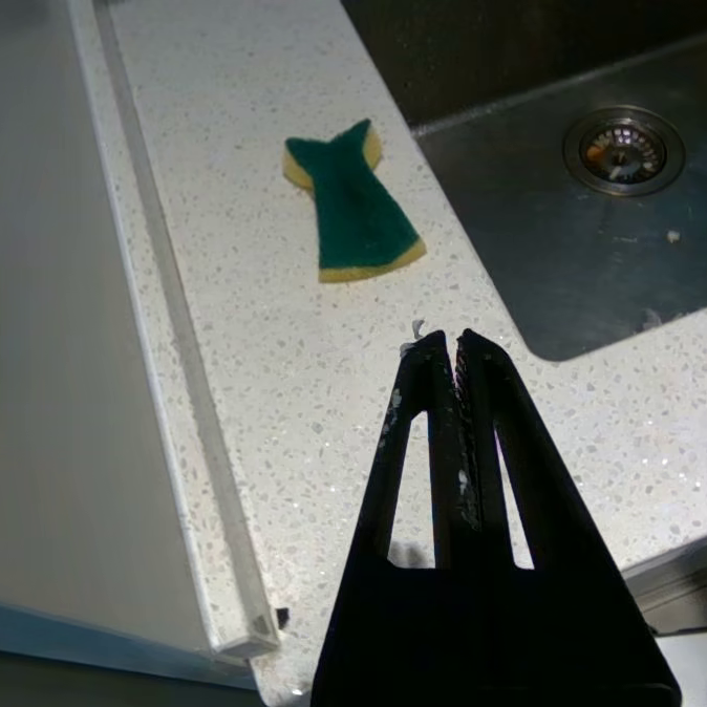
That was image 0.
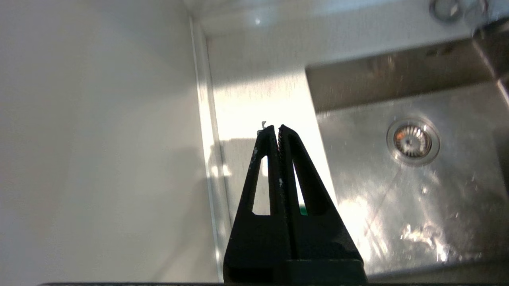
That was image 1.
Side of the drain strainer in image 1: right.
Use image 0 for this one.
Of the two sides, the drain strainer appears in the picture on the right.
